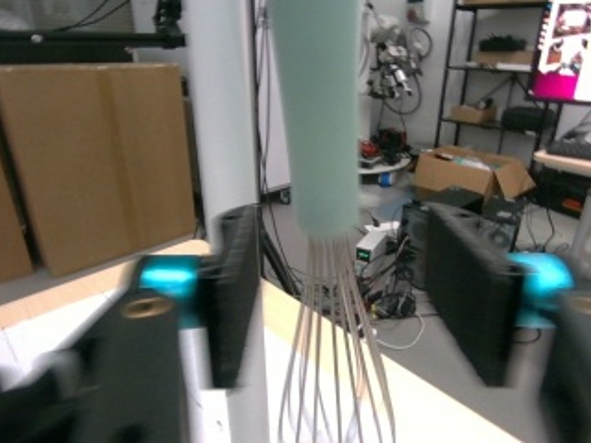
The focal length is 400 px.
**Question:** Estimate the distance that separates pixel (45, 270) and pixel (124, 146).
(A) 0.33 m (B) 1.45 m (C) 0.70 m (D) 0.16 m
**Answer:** (C)

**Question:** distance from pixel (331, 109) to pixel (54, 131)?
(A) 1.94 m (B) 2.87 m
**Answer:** (A)

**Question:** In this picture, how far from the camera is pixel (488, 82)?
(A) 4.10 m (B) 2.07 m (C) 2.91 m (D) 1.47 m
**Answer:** (C)

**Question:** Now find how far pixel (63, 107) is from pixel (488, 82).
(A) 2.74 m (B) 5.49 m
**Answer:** (A)

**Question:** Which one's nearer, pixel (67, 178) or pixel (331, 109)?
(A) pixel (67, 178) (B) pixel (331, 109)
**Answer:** (B)

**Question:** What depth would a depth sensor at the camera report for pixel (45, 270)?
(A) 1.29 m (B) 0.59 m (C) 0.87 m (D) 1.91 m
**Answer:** (D)

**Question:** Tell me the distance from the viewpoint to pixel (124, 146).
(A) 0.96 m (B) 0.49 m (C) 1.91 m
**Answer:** (C)

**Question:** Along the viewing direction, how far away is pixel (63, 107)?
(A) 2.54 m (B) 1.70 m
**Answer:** (B)

